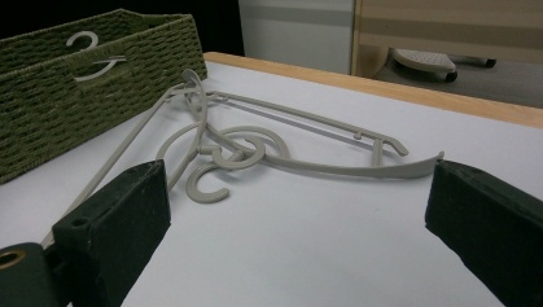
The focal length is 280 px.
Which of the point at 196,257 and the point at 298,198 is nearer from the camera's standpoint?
the point at 196,257

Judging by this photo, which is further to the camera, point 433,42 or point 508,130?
point 433,42

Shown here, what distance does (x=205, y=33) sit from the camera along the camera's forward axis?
5.024 ft

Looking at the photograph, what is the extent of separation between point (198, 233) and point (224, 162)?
0.088 meters

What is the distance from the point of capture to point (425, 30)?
48.99 inches

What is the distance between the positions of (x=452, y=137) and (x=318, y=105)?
0.186 m

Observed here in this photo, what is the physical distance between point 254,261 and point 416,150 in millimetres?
227

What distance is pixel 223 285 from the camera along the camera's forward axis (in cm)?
22.9

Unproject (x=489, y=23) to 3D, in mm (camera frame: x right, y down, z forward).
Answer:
(857, -511, 1099)

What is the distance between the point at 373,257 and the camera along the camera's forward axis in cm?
23.4

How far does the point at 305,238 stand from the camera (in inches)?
10.05

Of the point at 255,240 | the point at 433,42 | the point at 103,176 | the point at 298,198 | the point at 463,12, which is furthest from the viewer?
the point at 433,42

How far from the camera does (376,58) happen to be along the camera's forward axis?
1749mm

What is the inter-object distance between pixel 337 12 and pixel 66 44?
121.9cm

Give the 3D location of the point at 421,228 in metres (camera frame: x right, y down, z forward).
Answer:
(0.134, 0.067, 0.250)

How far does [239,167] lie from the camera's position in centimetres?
31.9

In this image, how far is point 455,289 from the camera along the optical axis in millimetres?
206

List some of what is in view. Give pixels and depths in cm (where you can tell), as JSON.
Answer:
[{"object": "hangers", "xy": [244, 149]}, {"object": "basket", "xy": [49, 119], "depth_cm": 38.3}]
